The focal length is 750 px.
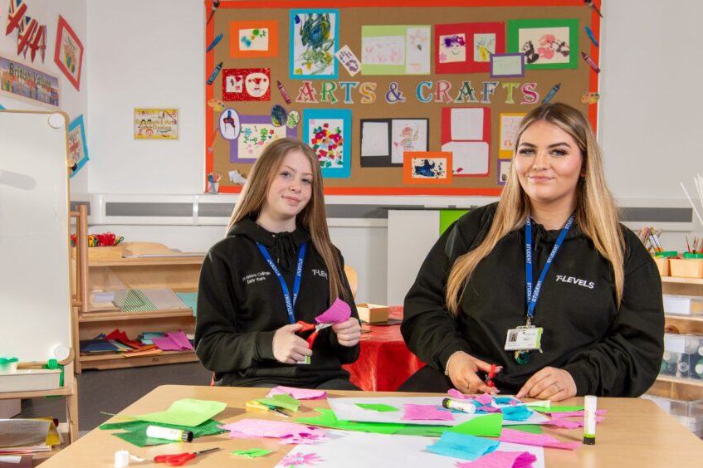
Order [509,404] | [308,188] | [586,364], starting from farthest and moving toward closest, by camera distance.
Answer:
[308,188]
[586,364]
[509,404]

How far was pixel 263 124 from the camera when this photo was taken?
4798 millimetres

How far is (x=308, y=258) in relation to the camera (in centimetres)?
205

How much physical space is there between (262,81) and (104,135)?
1088 mm

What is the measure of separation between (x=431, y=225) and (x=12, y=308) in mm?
2937

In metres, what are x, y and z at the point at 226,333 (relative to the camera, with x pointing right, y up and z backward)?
(-0.31, -0.25, -1.85)

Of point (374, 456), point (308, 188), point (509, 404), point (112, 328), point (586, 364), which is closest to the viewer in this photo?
point (374, 456)

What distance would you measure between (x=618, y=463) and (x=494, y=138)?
153 inches

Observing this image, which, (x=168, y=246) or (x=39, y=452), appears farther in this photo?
(x=168, y=246)

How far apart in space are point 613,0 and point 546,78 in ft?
2.05

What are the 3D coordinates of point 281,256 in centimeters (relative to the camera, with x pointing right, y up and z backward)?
(-19, -6, -201)

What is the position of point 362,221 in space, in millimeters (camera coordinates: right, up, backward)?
(68, 83, -4802)

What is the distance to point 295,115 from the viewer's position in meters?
4.80

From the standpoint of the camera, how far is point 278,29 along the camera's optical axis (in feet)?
15.6

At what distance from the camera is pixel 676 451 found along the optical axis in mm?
1080

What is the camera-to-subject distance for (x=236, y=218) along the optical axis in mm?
2040

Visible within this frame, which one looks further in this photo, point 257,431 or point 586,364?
point 586,364

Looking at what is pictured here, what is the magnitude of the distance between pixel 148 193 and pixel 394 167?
5.25 ft

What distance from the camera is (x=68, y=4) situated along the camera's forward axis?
14.8 feet

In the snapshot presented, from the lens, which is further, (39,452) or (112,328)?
(112,328)

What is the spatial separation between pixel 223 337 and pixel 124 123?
3360 millimetres

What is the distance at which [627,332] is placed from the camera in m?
1.67

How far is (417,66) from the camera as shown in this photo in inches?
188
